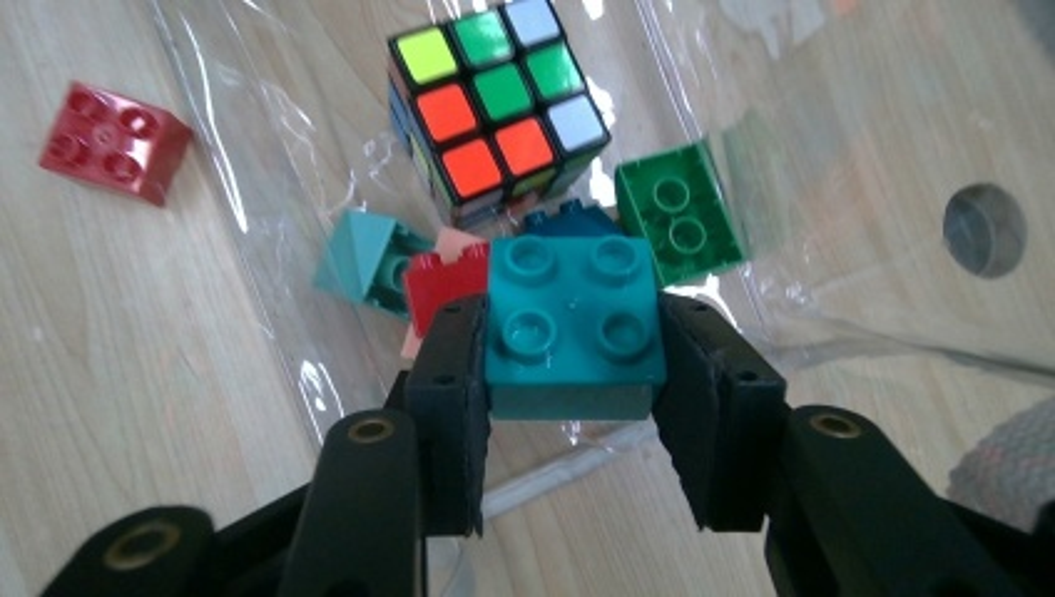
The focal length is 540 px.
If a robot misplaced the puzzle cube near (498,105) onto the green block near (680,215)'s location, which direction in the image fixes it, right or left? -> Left
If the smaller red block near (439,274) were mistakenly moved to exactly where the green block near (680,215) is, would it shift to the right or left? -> Right
